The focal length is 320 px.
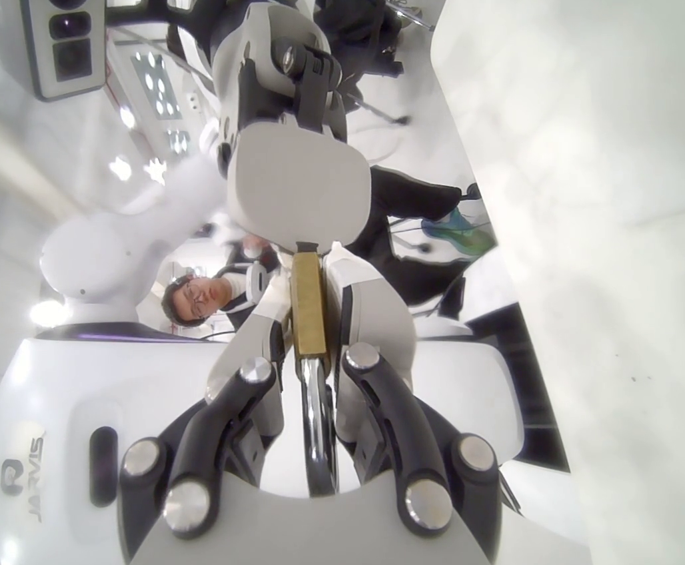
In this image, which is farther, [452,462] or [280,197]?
[280,197]

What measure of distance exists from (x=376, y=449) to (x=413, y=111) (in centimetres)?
199.7

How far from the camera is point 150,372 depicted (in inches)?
12.23

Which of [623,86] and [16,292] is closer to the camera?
[623,86]

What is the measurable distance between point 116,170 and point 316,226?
471.0cm

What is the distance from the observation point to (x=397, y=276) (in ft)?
3.436

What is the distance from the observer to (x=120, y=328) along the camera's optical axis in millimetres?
361

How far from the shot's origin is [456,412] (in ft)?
1.224

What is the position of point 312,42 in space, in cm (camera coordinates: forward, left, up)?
(15.3, 1.5, 11.7)

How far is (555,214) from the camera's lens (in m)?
0.267

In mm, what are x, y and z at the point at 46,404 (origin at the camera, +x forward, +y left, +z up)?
(261, 273, -112)

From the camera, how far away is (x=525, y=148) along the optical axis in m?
0.290

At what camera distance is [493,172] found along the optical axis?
0.334 meters

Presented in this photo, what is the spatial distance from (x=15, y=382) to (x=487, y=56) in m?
0.581

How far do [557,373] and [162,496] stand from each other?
0.309 metres

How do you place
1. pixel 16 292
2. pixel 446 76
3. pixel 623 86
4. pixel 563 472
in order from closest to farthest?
1. pixel 623 86
2. pixel 446 76
3. pixel 563 472
4. pixel 16 292

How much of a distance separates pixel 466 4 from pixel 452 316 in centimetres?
69.2

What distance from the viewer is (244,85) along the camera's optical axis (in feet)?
0.415

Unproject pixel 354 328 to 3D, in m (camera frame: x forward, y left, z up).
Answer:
(0.097, -0.003, -0.014)

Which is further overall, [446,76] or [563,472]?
[563,472]

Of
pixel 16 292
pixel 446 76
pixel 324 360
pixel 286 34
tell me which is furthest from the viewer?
pixel 16 292

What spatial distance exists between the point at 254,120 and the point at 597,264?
251mm

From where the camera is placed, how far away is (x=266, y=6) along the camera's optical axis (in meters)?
0.137
